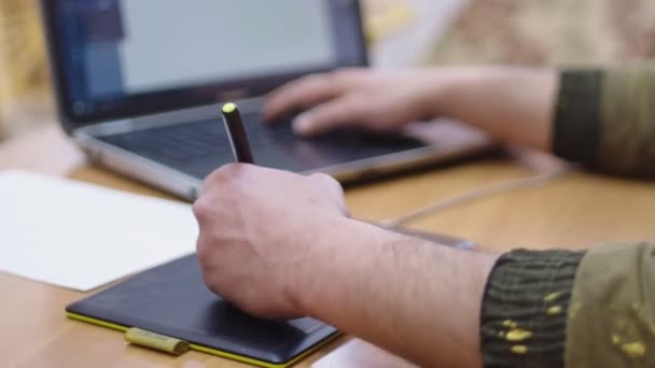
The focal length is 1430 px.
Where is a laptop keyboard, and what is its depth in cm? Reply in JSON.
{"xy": [264, 143], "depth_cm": 140.1}
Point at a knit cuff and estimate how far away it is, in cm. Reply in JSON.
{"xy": [579, 116], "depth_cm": 139.2}
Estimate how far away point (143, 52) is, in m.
1.44
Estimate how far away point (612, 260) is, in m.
0.97
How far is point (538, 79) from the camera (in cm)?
143.0
